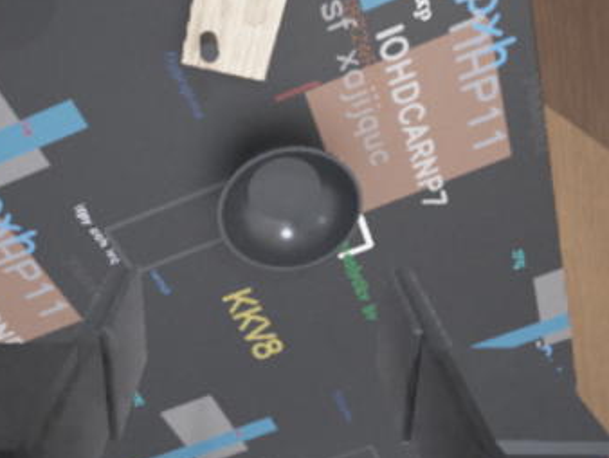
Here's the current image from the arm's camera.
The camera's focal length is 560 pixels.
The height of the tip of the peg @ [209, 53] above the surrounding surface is 2.9 cm.
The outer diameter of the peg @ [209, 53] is 1.2 cm.
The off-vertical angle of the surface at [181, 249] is 90°.
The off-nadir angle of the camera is 37°.
